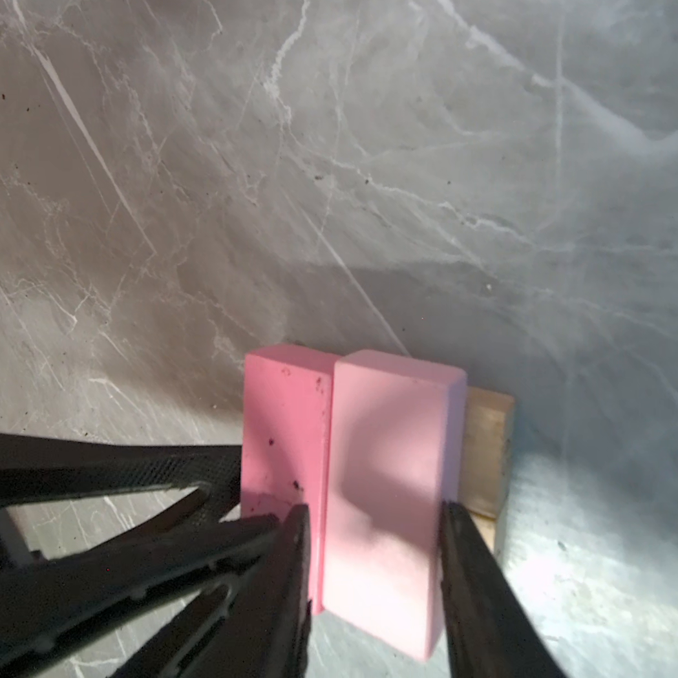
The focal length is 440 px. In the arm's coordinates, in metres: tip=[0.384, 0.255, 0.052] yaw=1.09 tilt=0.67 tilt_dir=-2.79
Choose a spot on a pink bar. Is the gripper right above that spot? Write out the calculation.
Pink bar: at (289, 375)
Spot straight below the gripper: (386, 511)
Gap right in the image ≈ -0.029 m
Gap up in the image ≈ 0.027 m
Image right, in the arm's axes = (cos(yaw), sin(yaw)) = (cos(1.09), sin(1.09)) = (0.462, 0.887)
Image up, in the arm's axes = (-sin(yaw), cos(yaw)) = (-0.887, 0.462)
Move = gap right · image right + gap up · image up = -0.029 · (0.462, 0.887) + 0.027 · (-0.887, 0.462) = (-0.037, -0.013) m
New position = tip + move = (0.384, 0.255) + (-0.037, -0.013) = (0.347, 0.242) m
Length of the move = √((-0.037)² + (-0.013)²) = 0.039 m
Lined up (within 0.02 m)? 0.039 ≥ 0.02, so no
